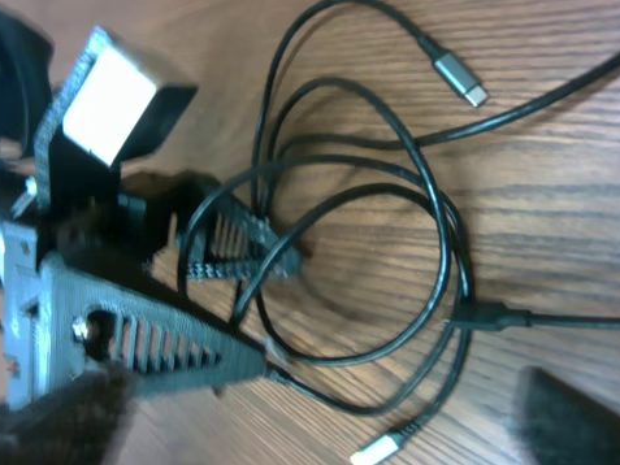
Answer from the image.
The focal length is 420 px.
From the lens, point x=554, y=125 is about 164 millimeters away.
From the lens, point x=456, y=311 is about 183 millimeters away.
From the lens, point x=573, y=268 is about 160 millimeters away.
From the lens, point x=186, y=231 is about 247 millimeters away.
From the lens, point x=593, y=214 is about 155 millimeters away.
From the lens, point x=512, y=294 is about 177 millimeters away.
